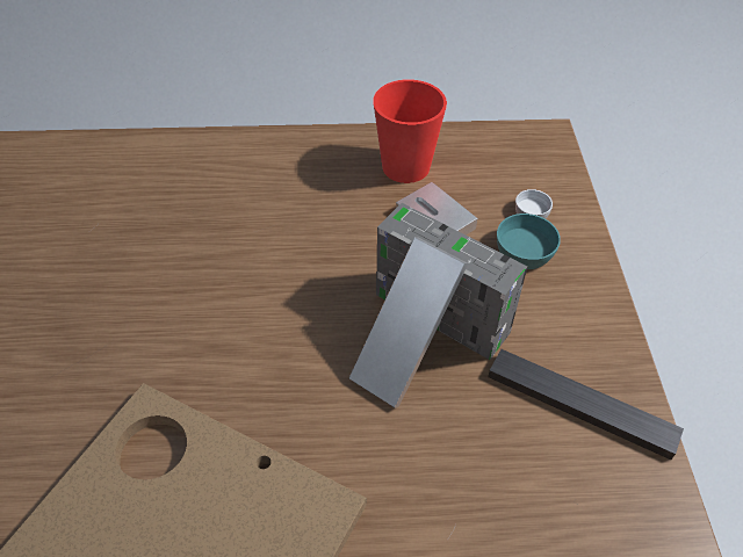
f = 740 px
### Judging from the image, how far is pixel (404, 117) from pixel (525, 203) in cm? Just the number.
14.9

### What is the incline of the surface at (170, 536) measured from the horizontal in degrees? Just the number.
0

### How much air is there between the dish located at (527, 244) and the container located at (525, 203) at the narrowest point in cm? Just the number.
0.6

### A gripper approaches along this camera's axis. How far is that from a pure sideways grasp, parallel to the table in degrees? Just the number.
50

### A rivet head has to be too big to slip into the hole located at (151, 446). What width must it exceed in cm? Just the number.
5.2

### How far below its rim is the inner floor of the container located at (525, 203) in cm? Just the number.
1.1

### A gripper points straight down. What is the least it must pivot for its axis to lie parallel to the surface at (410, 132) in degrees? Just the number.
7

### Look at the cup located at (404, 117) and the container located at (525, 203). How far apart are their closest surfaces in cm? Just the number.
9.3

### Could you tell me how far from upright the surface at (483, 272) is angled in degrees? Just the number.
90

